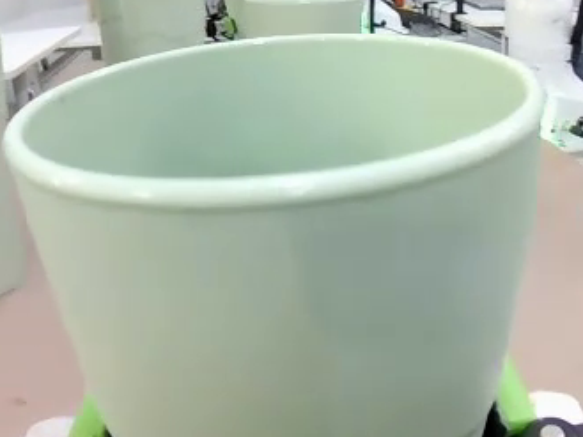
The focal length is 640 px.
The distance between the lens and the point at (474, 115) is 4.3 inches.
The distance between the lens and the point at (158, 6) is 22.7 inches.
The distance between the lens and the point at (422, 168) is 2.6 inches.
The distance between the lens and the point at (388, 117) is 4.9 inches.
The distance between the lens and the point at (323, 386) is 3.0 inches.
